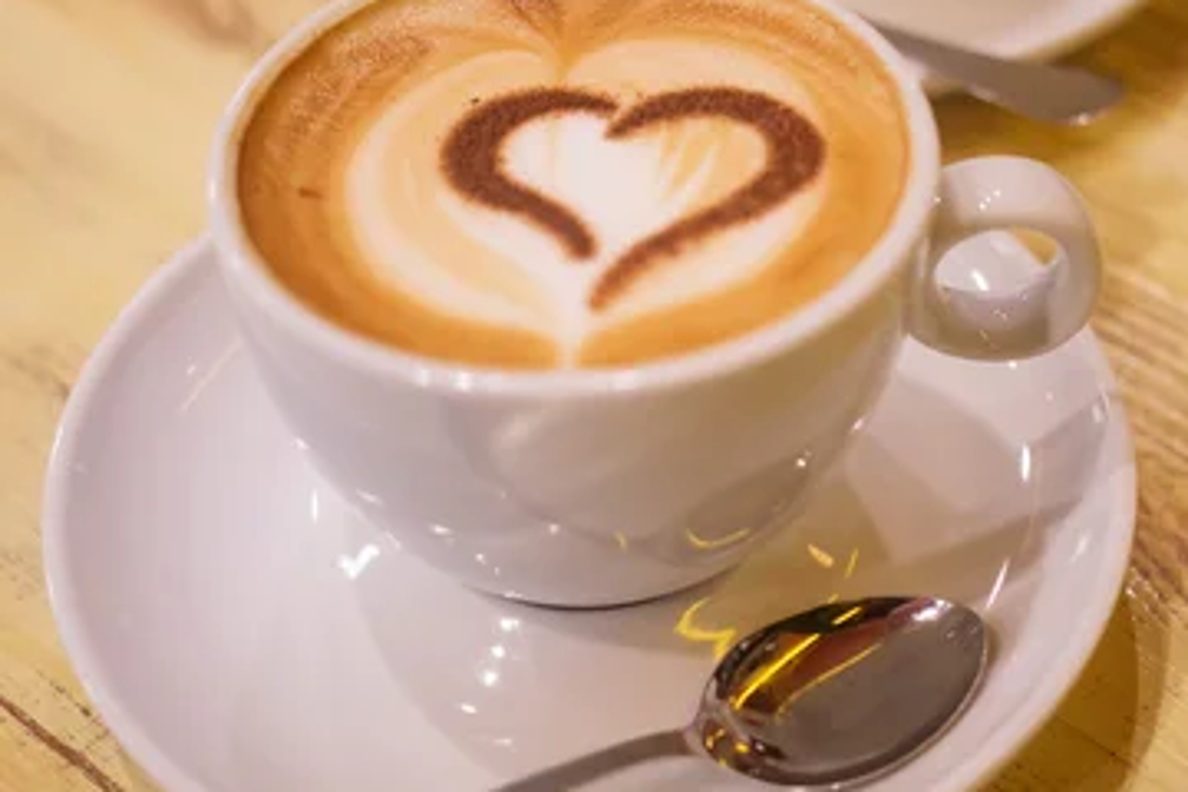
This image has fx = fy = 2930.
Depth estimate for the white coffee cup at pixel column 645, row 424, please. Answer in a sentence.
Seen from the camera, the white coffee cup at pixel column 645, row 424 lies at a depth of 37.3 cm.
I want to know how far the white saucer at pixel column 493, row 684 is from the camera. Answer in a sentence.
Relative to the camera, the white saucer at pixel column 493, row 684 sits at a depth of 41.1 cm.
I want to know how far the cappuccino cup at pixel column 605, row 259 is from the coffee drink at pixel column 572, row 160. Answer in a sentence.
The actual distance between the cappuccino cup at pixel column 605, row 259 and the coffee drink at pixel column 572, row 160 is close to 2.1 cm.
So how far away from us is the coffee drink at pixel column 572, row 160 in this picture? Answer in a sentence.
The coffee drink at pixel column 572, row 160 appears at a camera distance of 40.6 cm.
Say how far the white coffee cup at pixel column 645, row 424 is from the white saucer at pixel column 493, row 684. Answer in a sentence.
Measured in 3D, the distance from the white coffee cup at pixel column 645, row 424 to the white saucer at pixel column 493, row 684 is 5.8 cm.
